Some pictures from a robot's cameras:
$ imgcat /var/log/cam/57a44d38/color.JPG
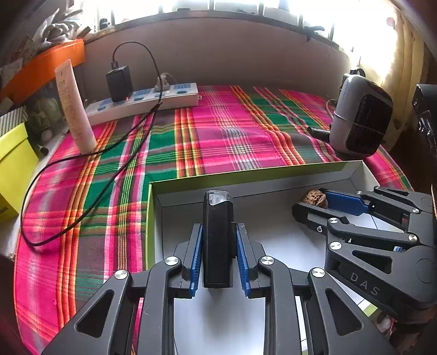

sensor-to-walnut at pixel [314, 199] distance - 13.1 centimetres.
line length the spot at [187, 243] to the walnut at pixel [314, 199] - 11.1 centimetres.
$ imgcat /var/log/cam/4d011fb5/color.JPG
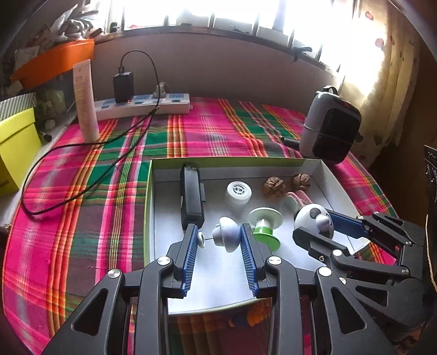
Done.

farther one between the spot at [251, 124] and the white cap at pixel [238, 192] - The spot at [251, 124].
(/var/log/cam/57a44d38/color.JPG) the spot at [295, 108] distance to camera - 30.9 centimetres.
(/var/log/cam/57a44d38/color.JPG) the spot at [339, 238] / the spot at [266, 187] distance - 8.5 centimetres.
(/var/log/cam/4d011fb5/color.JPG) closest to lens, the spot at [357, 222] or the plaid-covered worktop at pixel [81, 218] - The spot at [357, 222].
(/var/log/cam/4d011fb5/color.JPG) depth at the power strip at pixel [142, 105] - 29.2 centimetres.
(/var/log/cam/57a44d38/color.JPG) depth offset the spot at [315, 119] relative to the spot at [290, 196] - 12.8 centimetres.
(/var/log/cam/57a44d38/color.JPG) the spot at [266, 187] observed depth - 15.3 centimetres.
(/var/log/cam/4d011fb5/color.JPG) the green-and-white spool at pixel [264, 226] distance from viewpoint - 14.2 centimetres.
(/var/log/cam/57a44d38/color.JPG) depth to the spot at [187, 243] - 9.5 centimetres.
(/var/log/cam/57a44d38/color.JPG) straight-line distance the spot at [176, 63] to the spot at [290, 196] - 42.9 centimetres.
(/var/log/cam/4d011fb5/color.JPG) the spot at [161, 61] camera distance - 37.2 centimetres.
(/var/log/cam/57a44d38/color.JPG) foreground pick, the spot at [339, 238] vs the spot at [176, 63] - The spot at [339, 238].
